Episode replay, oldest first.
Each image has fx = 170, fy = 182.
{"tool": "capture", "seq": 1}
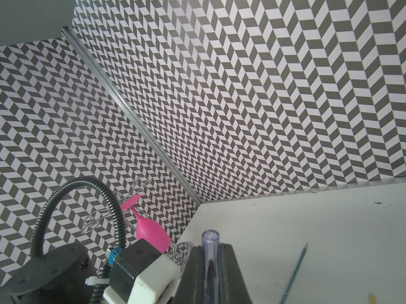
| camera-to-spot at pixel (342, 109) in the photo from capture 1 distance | 40.5 cm |
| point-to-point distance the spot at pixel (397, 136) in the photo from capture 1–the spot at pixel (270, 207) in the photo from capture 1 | 36.0 cm |
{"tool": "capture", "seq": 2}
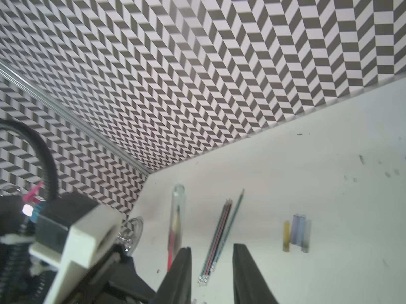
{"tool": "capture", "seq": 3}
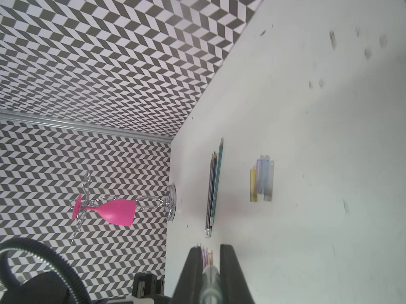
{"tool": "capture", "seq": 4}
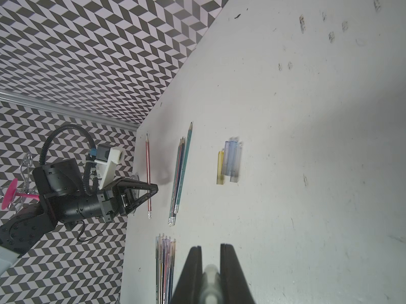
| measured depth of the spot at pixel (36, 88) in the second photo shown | 59.3 cm |
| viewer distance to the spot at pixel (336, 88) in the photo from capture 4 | 15.1 cm |
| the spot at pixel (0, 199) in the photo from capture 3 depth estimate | 60.7 cm |
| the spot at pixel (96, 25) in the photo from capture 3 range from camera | 36.5 cm |
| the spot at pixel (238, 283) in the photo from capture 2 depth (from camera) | 6.4 cm |
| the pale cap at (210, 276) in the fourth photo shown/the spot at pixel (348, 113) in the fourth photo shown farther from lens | the spot at pixel (348, 113) in the fourth photo shown |
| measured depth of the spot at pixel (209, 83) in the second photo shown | 45.6 cm |
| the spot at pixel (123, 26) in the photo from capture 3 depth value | 36.7 cm |
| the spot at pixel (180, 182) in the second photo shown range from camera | 60.7 cm |
